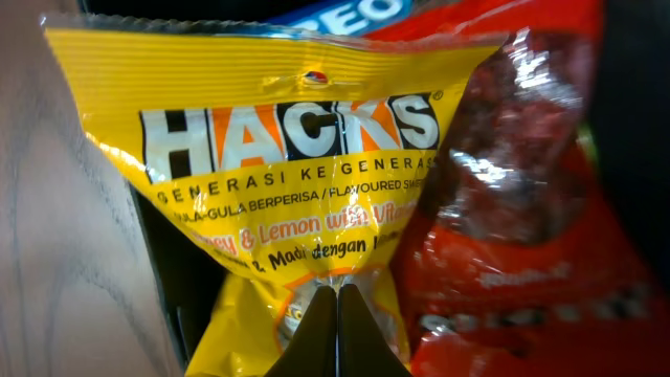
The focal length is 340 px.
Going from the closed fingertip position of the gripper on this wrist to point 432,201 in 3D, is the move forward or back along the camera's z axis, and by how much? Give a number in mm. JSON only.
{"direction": "forward", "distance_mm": 41}

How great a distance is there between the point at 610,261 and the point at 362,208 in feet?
0.317

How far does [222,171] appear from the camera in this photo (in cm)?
9.8

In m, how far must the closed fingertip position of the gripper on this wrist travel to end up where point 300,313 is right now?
0.014

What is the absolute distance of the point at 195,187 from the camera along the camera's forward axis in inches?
3.80

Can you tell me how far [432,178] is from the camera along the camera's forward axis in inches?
5.34

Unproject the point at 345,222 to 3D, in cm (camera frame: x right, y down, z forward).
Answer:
(0.4, 1.1, 10.3)

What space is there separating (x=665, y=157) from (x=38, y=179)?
303 millimetres

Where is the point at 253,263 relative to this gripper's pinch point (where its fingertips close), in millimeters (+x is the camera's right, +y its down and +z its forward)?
(-23, -13, 5)

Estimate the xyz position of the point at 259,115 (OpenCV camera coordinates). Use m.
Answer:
(-0.022, -0.022, 0.103)

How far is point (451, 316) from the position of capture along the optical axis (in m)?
0.132

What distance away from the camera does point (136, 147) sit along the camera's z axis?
3.73 inches

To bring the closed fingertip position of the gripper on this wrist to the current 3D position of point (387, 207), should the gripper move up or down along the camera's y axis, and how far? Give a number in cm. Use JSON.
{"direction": "up", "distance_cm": 2.8}

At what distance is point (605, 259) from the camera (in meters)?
0.122

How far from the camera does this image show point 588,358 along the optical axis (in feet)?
0.426

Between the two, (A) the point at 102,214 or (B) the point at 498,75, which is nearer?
(B) the point at 498,75

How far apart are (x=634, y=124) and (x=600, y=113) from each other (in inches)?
0.43

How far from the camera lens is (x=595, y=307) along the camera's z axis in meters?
0.128

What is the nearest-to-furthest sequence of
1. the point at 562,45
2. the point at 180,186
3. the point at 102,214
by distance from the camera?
the point at 180,186 → the point at 562,45 → the point at 102,214

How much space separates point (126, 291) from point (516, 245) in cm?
20.8

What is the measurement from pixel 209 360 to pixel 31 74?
8.19 inches

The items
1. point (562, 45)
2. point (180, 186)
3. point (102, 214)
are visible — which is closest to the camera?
point (180, 186)

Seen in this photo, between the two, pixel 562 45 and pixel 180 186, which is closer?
pixel 180 186

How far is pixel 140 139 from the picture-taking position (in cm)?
9.5

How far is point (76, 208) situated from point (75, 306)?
0.058 meters

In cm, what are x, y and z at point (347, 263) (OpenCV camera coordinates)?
(0.5, 2.3, 10.3)

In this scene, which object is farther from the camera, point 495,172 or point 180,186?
point 495,172
